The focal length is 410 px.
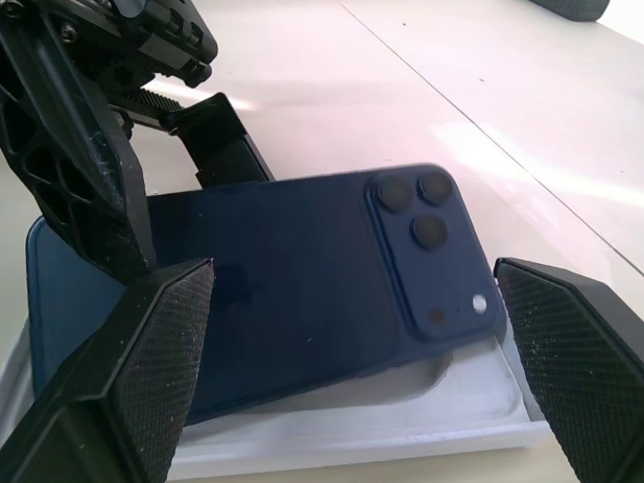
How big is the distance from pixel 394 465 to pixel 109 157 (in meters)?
0.131

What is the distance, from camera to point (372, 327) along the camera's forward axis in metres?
0.150

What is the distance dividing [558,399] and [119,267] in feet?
0.334

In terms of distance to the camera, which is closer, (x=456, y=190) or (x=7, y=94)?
(x=7, y=94)

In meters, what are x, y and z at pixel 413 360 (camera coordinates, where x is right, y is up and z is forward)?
(0.034, -0.044, 0.151)

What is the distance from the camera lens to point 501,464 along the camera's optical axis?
14.2 cm

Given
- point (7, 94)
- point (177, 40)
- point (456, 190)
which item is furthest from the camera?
point (456, 190)

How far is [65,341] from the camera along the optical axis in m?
0.118

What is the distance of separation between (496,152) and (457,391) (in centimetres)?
21.3

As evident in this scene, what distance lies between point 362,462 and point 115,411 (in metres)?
0.108

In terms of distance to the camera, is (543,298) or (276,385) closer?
(543,298)

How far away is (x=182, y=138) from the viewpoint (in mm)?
184

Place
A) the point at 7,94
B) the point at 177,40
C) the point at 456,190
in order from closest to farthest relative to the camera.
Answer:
1. the point at 7,94
2. the point at 177,40
3. the point at 456,190

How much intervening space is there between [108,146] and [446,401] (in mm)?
143

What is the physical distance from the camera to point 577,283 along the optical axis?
0.244ft

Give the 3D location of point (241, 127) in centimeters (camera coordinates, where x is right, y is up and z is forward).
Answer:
(-3.6, 5.1, 18.5)

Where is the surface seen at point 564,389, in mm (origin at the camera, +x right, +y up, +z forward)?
(43, -26, 73)

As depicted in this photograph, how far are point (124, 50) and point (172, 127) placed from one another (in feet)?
0.202

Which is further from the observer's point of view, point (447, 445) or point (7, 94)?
point (447, 445)

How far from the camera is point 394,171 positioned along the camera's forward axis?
176mm

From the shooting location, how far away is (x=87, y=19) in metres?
0.103

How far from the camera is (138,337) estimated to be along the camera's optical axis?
0.063 m

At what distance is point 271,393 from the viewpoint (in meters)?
0.131
